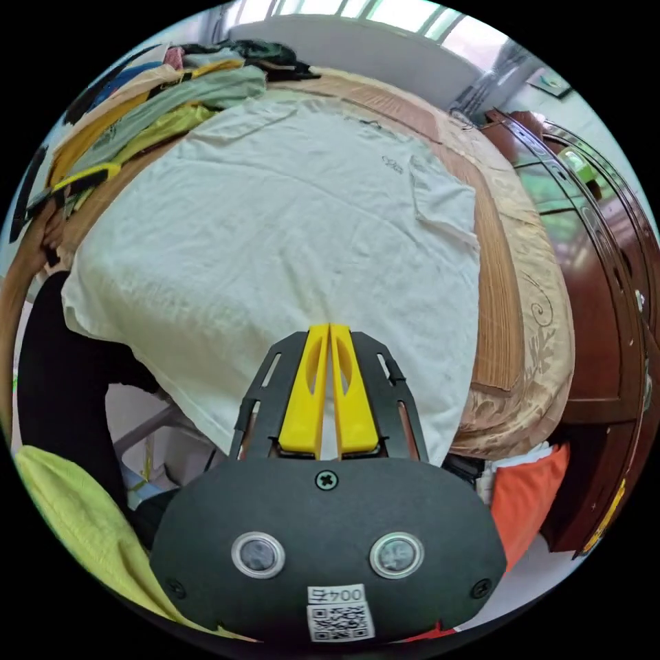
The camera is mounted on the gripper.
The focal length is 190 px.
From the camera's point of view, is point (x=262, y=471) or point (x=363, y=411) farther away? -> The more distant is point (x=363, y=411).
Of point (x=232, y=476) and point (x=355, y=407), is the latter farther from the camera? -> yes
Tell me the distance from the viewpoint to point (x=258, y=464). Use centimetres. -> 4.8 cm from the camera.
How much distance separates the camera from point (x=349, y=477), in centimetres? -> Point (x=349, y=477) sits about 4.5 cm away.
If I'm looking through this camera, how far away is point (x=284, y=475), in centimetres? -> About 4.6 cm from the camera.
